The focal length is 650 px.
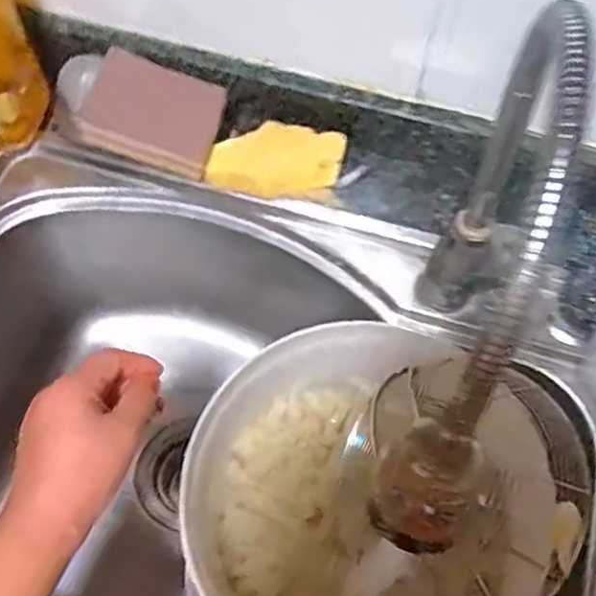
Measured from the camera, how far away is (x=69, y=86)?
1.839 feet

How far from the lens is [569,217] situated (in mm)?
506

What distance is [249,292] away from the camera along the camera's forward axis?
751 millimetres

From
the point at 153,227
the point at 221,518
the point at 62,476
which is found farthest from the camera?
the point at 153,227

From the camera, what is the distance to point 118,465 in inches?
14.71

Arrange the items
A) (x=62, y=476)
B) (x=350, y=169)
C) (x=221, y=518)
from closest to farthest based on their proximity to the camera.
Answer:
(x=62, y=476) < (x=221, y=518) < (x=350, y=169)

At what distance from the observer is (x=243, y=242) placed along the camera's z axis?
0.73m

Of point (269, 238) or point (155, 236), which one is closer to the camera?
point (269, 238)

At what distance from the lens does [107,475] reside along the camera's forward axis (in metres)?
0.37

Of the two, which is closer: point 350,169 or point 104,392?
point 104,392

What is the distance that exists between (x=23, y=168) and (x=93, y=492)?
350 mm

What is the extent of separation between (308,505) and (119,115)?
34.0 cm

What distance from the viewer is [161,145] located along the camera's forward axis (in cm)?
53.5

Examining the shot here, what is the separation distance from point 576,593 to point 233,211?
0.39 m

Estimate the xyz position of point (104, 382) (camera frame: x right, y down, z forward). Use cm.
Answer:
(-11.6, 5.1, 38.6)

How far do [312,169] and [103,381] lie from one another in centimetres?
25.9

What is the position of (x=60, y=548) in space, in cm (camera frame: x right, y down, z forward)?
(-12.7, 13.4, 33.9)

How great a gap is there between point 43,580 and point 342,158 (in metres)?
0.38

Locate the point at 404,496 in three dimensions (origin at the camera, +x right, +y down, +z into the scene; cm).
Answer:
(4.8, 8.9, 28.4)

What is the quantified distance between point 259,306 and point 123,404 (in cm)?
38.0

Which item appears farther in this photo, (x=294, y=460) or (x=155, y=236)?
(x=155, y=236)

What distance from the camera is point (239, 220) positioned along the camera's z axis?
54.9 cm

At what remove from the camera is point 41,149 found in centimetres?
56.5
